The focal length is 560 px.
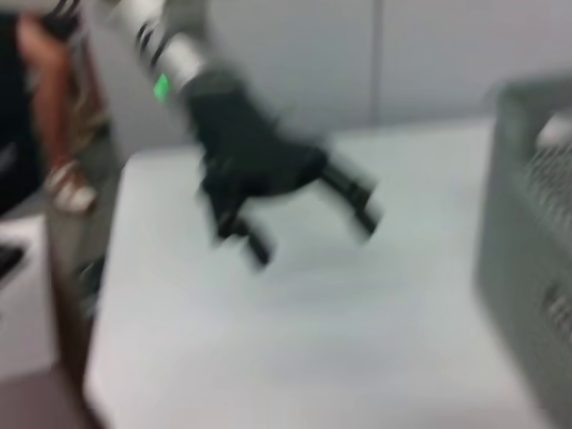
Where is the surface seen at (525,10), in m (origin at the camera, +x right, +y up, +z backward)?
(0.312, 0.266, -0.738)

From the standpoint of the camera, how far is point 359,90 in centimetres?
79.0

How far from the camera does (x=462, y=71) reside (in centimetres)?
78.1

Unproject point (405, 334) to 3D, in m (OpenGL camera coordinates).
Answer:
(0.100, -0.100, -0.467)

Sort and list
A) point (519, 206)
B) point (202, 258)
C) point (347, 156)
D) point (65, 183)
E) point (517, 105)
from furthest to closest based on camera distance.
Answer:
point (65, 183) > point (347, 156) > point (202, 258) > point (517, 105) > point (519, 206)

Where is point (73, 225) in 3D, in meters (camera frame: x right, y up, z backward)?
(-0.690, -0.036, -1.850)

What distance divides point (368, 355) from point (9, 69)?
24.56 inches

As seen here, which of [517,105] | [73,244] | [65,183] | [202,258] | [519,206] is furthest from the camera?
[65,183]

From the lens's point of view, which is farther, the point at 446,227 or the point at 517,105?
the point at 446,227

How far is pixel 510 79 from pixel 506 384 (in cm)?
51.1

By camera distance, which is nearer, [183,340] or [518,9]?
[183,340]

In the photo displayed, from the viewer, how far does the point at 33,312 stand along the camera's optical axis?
0.800 m

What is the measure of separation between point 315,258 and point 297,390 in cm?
16.0

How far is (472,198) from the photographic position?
62.8 centimetres

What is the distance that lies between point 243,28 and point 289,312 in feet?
1.355

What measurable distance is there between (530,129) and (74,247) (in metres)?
1.561

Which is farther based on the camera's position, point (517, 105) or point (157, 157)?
point (157, 157)

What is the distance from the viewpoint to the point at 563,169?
47.9 cm

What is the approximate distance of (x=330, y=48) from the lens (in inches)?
29.69

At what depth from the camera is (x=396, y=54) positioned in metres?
0.761

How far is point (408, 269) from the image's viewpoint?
21.04 inches

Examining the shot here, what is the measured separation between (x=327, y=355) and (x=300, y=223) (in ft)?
0.611

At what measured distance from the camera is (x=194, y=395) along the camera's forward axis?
0.431m
